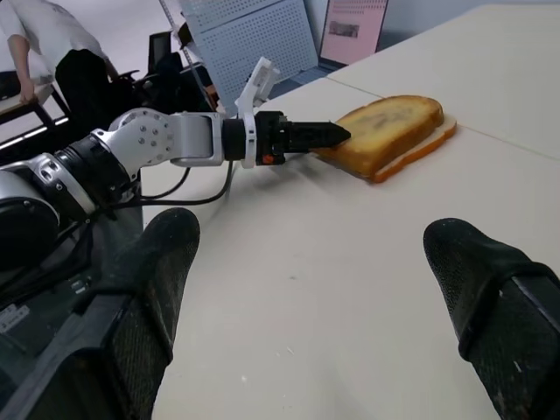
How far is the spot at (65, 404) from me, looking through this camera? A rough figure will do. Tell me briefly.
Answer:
About 5 cm from the camera.
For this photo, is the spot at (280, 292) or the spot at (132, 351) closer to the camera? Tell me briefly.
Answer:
The spot at (132, 351), by the look of it.
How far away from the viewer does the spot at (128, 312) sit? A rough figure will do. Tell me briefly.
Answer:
Somewhere near 6 cm.
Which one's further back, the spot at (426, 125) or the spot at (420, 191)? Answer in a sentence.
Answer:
The spot at (426, 125) lies farther out.
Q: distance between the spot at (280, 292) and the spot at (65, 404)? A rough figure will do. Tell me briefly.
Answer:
Roughly 23 cm in a straight line.
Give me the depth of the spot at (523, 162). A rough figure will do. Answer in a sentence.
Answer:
The depth is 31 cm.
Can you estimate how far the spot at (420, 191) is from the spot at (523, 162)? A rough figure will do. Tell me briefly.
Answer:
Around 9 cm.
